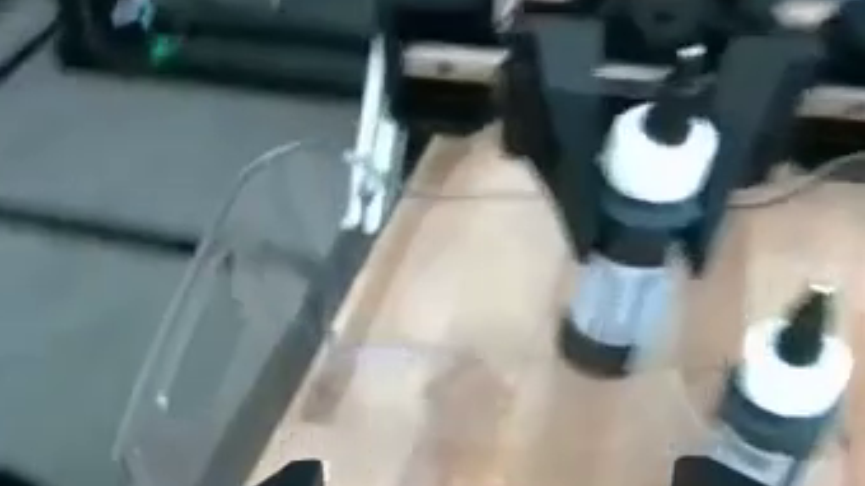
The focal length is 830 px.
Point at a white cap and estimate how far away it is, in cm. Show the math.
Position in the image: (655, 174)
Edge pixels: (609, 138), (710, 172)
Size in pixels = √((710 - 609)² + (172 - 138)²) = 107 px
Actual size ≈ 3.0 cm
Distance = focal length × actual size / size in pixels = 830 × 3.0 / 107 = 23.3 cm
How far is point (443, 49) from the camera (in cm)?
28.4
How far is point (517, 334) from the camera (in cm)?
37.9
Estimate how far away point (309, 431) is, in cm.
35.1
